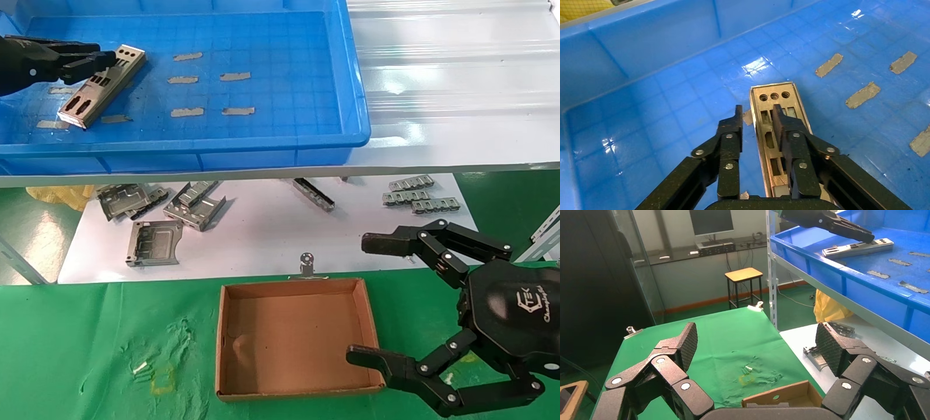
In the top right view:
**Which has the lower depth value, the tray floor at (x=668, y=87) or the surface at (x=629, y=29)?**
surface at (x=629, y=29)

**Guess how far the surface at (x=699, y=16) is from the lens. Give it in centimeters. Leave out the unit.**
20.6

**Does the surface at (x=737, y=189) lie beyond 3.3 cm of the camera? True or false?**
true

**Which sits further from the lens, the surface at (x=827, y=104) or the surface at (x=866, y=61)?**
surface at (x=866, y=61)

